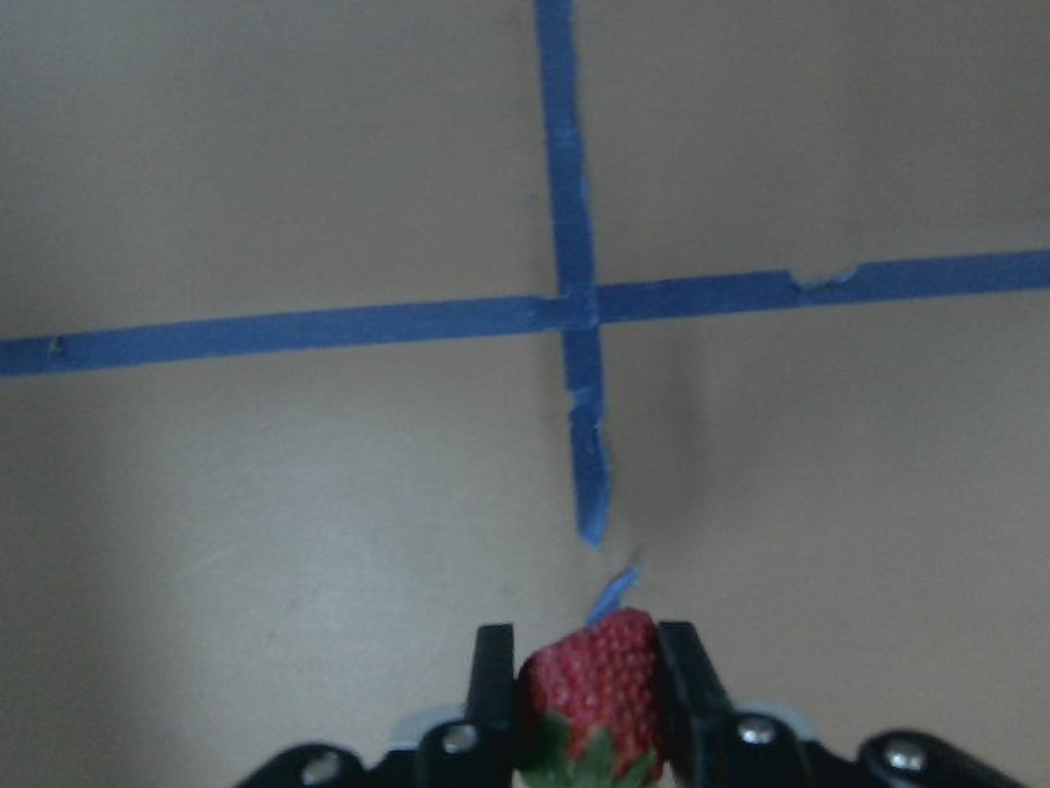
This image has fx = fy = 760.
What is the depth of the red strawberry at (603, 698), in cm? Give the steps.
Real size ≈ 2.4 cm
Opposite edges: (524, 702), (655, 697)
Size in the image = √((655 − 524)² + (702 − 697)²) = 131 px
Distance from the camera = focal length × real size ÷ size in the image = 760 × 2.4 ÷ 131 = 13.9 cm
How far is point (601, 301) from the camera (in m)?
0.19
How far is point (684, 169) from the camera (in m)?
0.19
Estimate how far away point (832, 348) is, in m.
0.19
